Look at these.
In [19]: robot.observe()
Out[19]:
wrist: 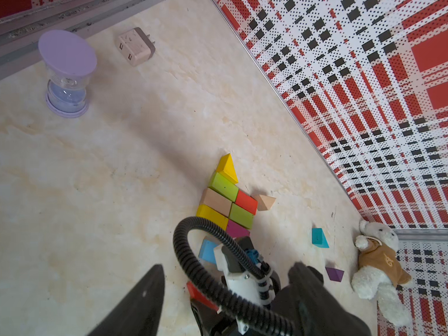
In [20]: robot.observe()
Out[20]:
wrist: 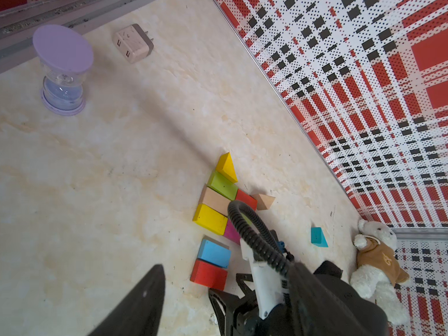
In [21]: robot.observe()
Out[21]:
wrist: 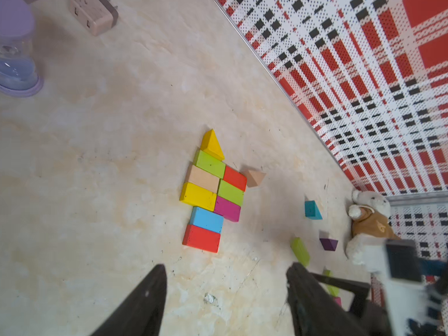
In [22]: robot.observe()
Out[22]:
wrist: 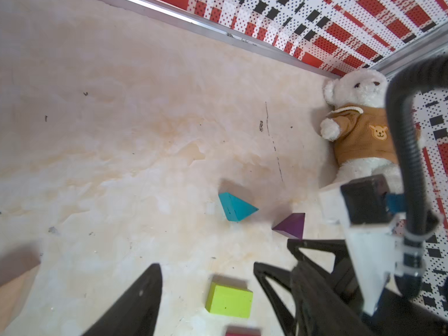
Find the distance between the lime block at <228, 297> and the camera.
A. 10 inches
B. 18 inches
A

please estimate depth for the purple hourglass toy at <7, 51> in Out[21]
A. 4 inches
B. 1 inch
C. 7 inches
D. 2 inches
C

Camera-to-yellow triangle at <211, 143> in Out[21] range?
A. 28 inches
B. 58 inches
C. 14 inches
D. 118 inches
C

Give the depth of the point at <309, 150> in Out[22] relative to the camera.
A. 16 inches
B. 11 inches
A

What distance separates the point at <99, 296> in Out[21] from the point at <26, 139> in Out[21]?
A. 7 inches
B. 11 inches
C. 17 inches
A

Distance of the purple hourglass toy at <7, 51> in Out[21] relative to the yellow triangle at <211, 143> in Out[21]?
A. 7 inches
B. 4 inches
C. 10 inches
C

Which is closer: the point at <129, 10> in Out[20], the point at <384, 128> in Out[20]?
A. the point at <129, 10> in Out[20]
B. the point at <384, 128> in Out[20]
A

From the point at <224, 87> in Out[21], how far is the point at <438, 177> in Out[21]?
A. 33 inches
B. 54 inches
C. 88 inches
A

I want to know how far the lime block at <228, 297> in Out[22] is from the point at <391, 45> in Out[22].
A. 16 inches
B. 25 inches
B

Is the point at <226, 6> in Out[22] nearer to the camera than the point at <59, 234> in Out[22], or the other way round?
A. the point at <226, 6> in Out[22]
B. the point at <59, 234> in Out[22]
B

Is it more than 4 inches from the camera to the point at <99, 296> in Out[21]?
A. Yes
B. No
A

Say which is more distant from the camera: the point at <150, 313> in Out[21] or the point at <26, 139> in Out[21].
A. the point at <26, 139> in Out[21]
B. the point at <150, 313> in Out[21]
A

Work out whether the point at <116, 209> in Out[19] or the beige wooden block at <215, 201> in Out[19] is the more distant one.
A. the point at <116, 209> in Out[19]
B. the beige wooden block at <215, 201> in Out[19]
B

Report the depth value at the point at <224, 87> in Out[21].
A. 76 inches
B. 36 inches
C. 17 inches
C

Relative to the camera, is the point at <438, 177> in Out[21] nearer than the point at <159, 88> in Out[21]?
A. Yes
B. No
B

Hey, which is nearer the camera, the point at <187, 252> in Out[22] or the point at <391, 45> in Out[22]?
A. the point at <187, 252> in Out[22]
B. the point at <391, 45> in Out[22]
A

